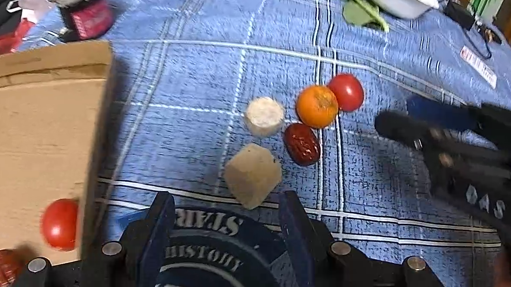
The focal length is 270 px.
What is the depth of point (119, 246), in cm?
7.5
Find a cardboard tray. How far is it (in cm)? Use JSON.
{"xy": [36, 71], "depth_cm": 20.1}
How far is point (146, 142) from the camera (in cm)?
18.7
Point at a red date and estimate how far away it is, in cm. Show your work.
Location: (302, 143)
Edge pixels: (292, 123), (311, 165)
Apparent size = √((311 − 292)² + (165 − 123)²) = 46 px
Actual size ≈ 3.2 cm
Depth = focal length × actual size / apparent size = 270 × 3.2 / 46 = 18.8 cm
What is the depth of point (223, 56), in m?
0.23
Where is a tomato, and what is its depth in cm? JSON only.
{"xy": [60, 224], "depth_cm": 12.2}
